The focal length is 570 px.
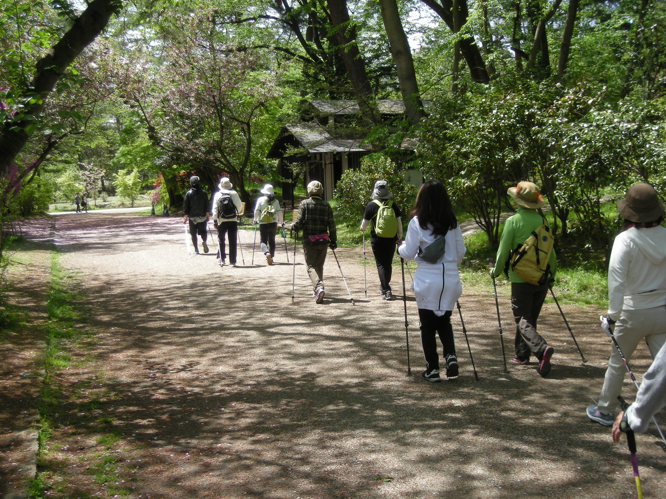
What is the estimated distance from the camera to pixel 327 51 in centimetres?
1912

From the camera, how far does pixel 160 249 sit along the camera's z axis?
16.9 meters

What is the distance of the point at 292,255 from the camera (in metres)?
15.4

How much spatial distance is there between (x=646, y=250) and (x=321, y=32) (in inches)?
1023

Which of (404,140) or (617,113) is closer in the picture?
(617,113)

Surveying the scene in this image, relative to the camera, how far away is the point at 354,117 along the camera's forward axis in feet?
62.7

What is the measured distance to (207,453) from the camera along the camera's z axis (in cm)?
421

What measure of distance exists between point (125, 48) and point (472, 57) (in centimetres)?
1633

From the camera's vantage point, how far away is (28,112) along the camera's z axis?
5.84 metres

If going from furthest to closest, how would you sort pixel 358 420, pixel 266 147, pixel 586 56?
1. pixel 266 147
2. pixel 586 56
3. pixel 358 420

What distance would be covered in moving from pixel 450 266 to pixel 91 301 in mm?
6986

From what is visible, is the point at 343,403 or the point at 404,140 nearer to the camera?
the point at 343,403

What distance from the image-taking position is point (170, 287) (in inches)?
431

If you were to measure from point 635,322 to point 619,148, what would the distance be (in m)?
5.17

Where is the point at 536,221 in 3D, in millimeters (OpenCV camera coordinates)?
(1918, -267, 5406)

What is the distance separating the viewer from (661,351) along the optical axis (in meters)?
2.33

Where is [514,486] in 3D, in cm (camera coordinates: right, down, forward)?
(111, 145, 350)

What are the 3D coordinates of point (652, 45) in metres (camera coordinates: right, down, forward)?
(9.09, -5.80, 16.33)

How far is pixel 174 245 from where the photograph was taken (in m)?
18.1

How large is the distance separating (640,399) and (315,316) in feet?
19.9

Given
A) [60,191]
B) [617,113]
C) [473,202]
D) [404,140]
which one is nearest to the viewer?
[617,113]

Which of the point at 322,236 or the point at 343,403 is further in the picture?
the point at 322,236

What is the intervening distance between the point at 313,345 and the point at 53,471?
3414 mm
